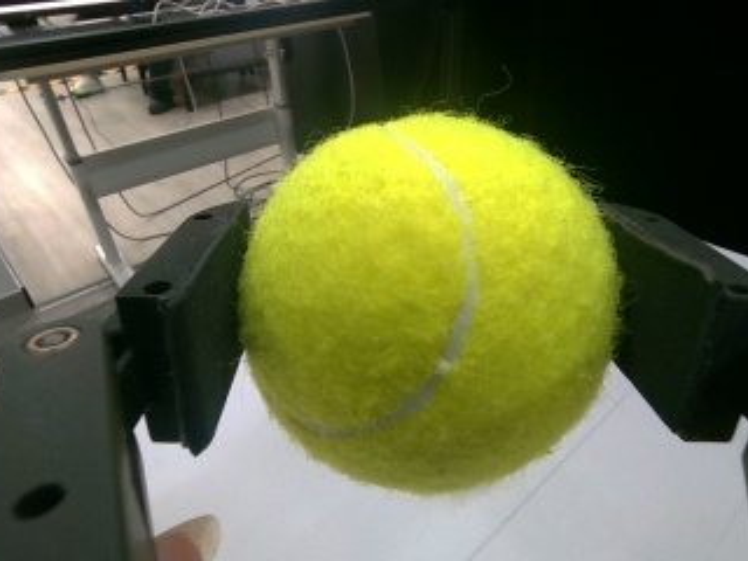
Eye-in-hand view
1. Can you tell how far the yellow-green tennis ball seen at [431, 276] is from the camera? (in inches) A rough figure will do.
3
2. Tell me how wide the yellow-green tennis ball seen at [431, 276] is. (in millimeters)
68
